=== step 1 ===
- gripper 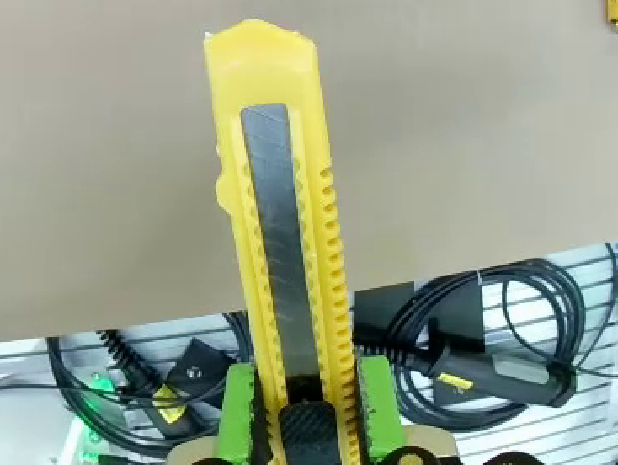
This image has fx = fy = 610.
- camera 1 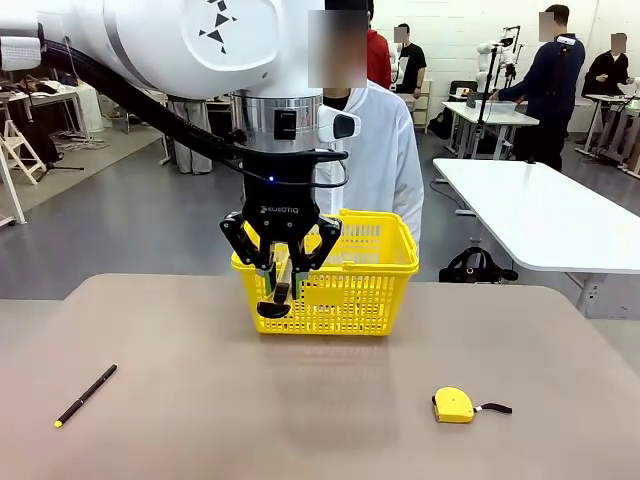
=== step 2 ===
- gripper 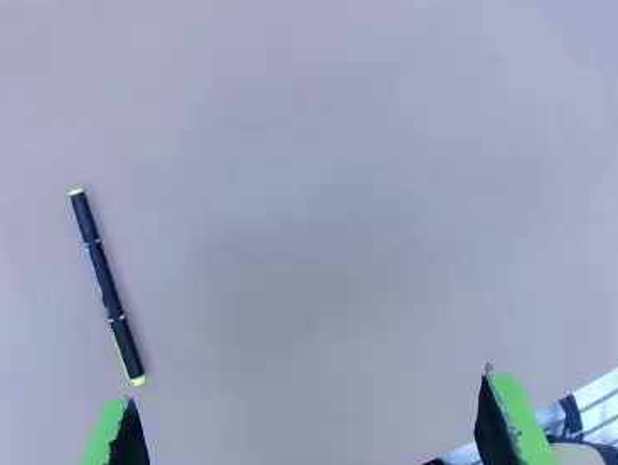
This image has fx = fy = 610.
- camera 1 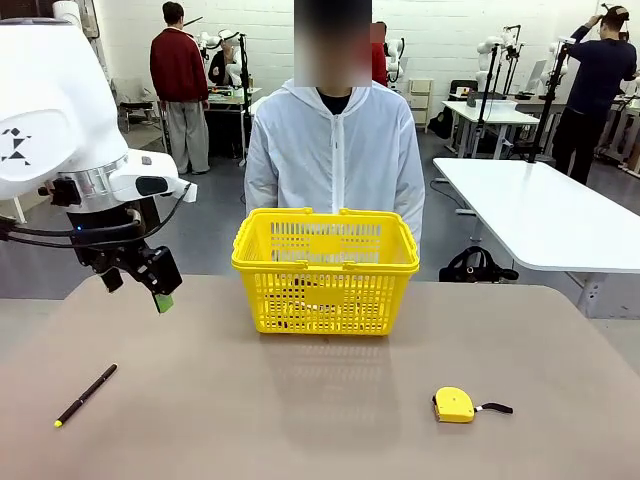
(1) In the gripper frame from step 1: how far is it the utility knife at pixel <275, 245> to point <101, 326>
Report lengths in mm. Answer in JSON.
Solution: {"answer_mm": 383}
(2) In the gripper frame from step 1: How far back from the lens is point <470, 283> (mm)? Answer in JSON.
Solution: {"answer_mm": 606}
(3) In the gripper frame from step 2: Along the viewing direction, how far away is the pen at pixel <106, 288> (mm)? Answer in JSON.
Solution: {"answer_mm": 370}
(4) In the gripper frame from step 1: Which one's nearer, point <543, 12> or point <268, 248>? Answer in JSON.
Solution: {"answer": "point <268, 248>"}
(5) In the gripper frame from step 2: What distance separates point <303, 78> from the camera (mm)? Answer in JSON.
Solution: {"answer_mm": 344}
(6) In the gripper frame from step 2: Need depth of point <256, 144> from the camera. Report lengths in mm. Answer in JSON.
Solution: {"answer_mm": 354}
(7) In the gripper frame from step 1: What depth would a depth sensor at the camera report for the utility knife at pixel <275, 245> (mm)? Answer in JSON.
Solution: {"answer_mm": 123}
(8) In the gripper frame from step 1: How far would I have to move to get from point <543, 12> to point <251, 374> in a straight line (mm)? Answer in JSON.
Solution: {"answer_mm": 355}
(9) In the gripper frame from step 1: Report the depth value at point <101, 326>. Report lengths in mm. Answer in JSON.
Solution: {"answer_mm": 465}
